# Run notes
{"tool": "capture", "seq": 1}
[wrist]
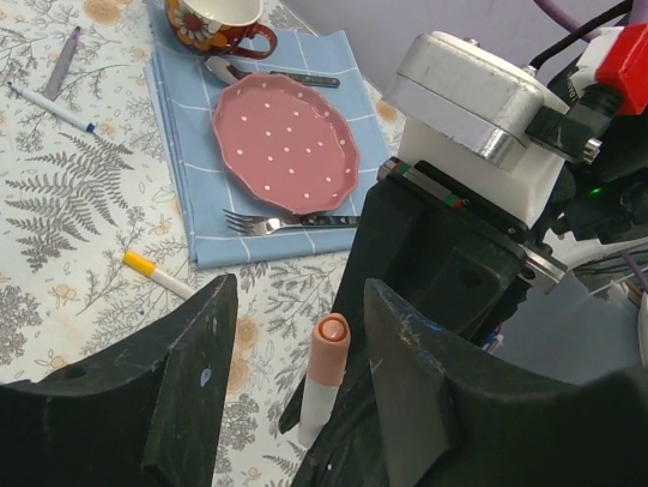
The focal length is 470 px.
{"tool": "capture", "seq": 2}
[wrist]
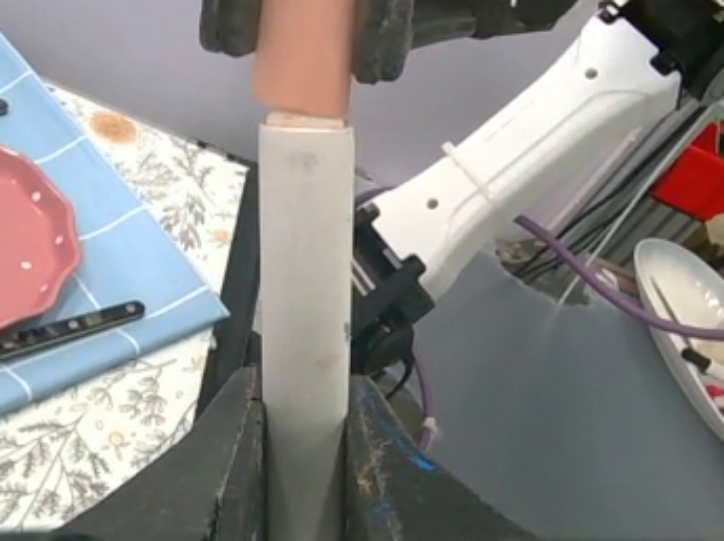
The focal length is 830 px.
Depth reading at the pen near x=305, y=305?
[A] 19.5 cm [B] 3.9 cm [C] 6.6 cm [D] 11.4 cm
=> D
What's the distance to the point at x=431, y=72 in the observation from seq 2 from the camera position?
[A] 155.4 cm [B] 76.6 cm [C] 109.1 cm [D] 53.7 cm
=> B
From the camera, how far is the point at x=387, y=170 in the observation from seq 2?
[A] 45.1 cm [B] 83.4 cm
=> B
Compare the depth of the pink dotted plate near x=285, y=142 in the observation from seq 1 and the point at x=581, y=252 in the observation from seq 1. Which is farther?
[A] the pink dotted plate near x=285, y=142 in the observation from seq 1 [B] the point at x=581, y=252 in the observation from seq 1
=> A
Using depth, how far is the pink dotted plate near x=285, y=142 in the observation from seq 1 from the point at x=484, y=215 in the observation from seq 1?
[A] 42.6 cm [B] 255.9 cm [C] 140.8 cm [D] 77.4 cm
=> A
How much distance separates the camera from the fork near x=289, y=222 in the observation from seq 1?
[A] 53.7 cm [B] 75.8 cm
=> A
